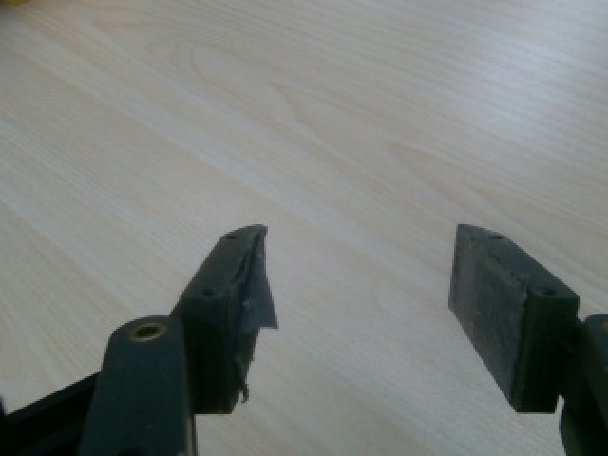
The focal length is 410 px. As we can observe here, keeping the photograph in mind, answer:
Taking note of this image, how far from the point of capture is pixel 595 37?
0.253 metres

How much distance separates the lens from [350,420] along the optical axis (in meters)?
0.155

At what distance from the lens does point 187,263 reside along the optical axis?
19.5 centimetres

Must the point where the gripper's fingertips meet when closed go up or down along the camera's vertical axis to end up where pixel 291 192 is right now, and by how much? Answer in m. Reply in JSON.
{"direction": "up", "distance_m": 0.024}

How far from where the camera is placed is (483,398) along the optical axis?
6.09 inches

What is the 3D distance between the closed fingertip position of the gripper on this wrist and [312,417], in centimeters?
8.0

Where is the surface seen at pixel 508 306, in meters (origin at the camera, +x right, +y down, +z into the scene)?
(0.039, 0.015, 0.076)

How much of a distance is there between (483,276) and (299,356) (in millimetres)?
101

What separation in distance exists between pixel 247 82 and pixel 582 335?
0.760 ft

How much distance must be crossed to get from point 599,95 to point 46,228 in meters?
0.308

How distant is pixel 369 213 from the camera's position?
201 millimetres

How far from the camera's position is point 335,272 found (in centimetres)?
18.6

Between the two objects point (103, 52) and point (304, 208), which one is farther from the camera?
point (103, 52)

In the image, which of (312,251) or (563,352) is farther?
(312,251)

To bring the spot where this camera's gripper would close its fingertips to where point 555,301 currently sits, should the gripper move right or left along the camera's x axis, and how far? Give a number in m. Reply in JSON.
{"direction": "right", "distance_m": 0.029}

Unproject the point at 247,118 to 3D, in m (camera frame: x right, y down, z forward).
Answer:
(-0.032, -0.063, 0.240)

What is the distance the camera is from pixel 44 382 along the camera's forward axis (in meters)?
0.172

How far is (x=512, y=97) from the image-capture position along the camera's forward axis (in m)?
0.232

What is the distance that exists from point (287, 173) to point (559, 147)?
144mm

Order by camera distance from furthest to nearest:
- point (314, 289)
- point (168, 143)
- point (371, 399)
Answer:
1. point (168, 143)
2. point (314, 289)
3. point (371, 399)

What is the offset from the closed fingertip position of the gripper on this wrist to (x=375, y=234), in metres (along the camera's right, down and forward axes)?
(0.020, -0.003, 0.083)

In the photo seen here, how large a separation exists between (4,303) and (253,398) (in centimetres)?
12.4

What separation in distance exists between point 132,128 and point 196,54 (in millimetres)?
70

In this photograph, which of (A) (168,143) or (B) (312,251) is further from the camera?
(A) (168,143)

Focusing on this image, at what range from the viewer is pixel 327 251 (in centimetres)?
19.2

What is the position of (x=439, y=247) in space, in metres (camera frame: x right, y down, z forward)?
(0.063, 0.009, 0.188)

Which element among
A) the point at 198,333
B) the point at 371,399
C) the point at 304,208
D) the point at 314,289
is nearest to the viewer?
the point at 198,333
